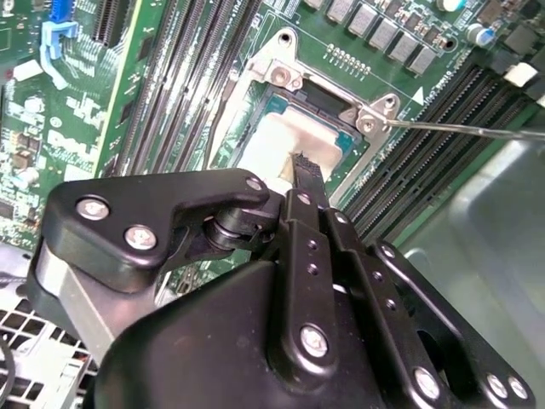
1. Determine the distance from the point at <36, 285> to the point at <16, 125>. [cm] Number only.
13.3
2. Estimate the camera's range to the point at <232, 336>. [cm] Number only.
6.3
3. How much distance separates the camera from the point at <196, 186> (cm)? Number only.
9.8
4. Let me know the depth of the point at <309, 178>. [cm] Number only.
14.8
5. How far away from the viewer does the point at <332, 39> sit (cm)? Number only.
14.2
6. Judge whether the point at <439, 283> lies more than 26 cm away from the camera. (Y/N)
N.
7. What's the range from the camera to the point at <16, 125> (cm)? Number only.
16.9
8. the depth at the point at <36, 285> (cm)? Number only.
7.6
